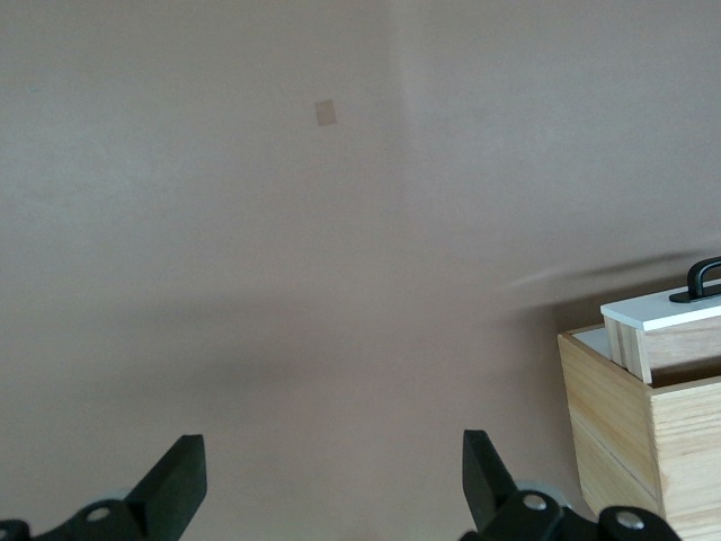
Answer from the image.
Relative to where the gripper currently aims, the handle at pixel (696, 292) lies thirty-four centimetres right and two centimetres up.
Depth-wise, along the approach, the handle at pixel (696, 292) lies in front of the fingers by twenty-six centimetres.
